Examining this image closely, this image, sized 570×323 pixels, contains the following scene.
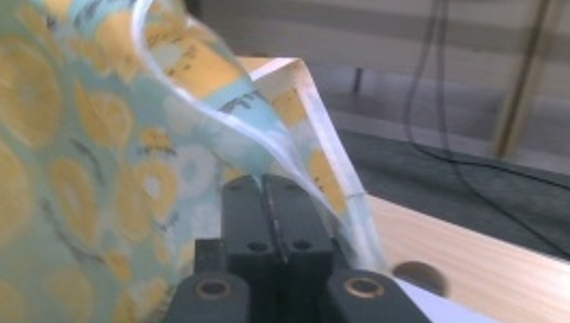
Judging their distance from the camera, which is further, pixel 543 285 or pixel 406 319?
pixel 543 285

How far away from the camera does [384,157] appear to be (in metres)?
1.617

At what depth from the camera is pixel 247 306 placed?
0.210ft

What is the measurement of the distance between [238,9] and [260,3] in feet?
0.326

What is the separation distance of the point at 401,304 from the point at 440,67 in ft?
5.013

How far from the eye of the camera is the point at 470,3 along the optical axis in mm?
1346

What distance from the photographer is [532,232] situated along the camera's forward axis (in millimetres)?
1337

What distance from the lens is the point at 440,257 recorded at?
43.4cm

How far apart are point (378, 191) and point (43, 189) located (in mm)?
1377

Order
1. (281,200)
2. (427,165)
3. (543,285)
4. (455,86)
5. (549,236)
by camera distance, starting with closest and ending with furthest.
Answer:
(281,200), (543,285), (549,236), (427,165), (455,86)

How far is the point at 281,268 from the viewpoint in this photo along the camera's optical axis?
80 mm

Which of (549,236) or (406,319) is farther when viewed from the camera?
(549,236)

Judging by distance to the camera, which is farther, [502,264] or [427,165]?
[427,165]

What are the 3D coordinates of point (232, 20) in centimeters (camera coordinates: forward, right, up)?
(175.2, -20.0, 52.7)

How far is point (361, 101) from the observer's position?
189.7 centimetres

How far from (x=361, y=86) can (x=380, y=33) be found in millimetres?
479

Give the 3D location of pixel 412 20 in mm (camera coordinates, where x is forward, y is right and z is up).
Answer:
(1443, 363, 410)

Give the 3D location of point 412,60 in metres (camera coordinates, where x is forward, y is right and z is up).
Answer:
(1.521, 0.384, 0.308)

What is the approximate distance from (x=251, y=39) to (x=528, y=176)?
3.343ft

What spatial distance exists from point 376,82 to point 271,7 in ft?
1.940

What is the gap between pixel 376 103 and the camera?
1879mm

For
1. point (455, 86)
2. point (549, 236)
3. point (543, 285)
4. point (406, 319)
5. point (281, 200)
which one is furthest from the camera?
point (455, 86)

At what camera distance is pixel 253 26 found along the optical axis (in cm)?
172.5
